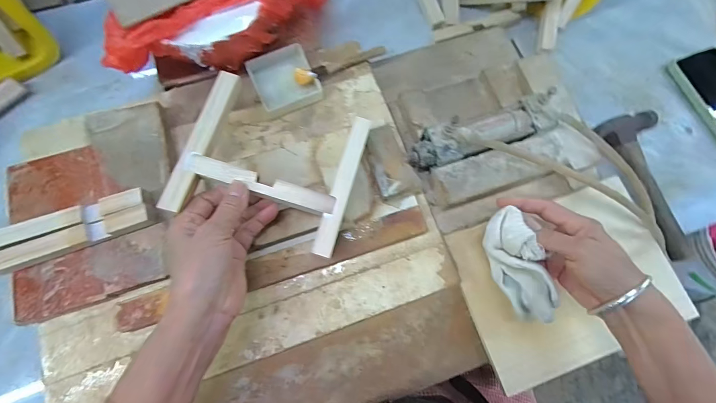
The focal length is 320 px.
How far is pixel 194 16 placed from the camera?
34.3 cm

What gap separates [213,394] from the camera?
324mm

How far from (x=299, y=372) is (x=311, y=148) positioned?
0.799 feet

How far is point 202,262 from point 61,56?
42.9cm

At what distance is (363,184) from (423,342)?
18.4cm

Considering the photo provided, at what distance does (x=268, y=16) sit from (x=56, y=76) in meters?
0.32

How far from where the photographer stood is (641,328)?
26.7 cm

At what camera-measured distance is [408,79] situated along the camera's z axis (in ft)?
1.41

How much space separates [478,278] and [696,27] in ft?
1.75

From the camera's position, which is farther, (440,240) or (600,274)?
(440,240)

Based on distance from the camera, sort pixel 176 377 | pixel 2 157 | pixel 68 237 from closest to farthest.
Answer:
pixel 176 377 < pixel 68 237 < pixel 2 157

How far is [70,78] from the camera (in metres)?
0.43

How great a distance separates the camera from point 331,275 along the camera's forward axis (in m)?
0.34

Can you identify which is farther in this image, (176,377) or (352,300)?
(352,300)

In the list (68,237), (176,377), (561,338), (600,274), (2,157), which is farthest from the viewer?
(2,157)

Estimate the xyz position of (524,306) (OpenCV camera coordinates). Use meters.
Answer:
(0.160, 0.101, 0.305)

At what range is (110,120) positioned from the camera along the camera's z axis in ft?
1.16

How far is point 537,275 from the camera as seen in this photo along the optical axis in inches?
12.09

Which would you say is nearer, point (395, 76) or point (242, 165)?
point (242, 165)

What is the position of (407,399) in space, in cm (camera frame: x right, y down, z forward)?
(5.1, 20.4, 32.8)

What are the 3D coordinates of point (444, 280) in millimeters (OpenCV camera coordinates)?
(92, 84, 339)

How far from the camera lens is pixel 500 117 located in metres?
0.36

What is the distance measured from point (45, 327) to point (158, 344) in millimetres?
185
